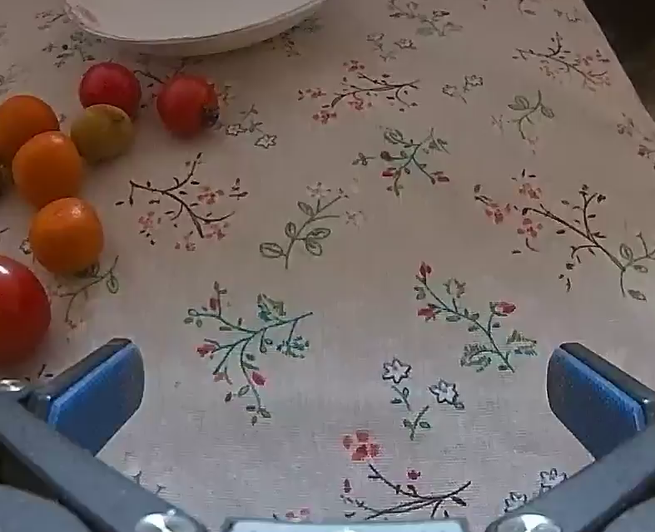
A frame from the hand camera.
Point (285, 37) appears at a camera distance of 339 mm.
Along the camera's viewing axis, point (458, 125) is 287 mm out.
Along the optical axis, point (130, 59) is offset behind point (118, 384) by 220 mm.
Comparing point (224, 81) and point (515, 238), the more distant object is point (224, 81).
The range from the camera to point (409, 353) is 219 mm.
